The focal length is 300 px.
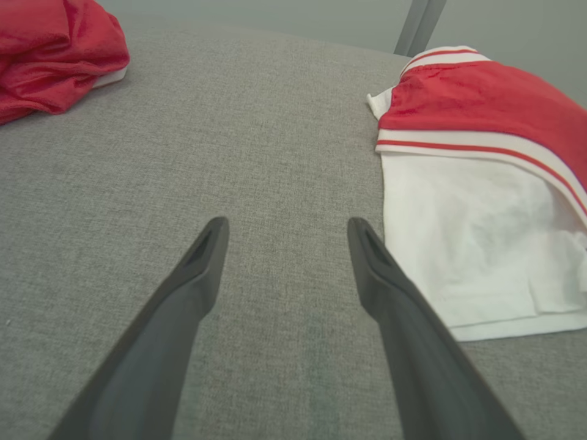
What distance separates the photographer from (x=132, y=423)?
5.6cm

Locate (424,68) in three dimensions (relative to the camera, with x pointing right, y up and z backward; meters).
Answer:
(0.095, 0.111, -0.217)

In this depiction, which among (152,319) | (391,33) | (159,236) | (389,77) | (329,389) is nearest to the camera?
(152,319)

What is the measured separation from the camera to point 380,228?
0.568ft

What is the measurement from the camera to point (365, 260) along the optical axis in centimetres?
8.4

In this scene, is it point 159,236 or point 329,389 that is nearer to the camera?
point 329,389

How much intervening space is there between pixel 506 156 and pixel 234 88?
7.81 inches

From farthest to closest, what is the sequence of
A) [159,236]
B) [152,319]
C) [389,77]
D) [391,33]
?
[391,33], [389,77], [159,236], [152,319]

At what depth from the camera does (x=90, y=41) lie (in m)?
0.187

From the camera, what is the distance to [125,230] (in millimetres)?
148

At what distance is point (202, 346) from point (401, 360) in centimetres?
9.0

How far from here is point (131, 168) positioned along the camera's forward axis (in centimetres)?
17.1

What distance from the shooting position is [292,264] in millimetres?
153

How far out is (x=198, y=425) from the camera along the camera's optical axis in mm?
114

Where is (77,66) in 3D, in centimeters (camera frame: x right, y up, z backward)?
(-14.7, 10.5, -18.7)

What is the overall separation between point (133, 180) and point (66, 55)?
0.104 meters

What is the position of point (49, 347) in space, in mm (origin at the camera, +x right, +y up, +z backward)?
(-101, -53, -117)

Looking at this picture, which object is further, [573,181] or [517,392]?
[573,181]

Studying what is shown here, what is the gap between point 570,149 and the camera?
6.71 inches

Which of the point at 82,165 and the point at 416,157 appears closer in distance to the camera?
the point at 82,165

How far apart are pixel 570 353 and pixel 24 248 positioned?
0.899 ft

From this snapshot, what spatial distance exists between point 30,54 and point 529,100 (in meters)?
0.311

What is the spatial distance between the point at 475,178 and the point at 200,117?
0.183m
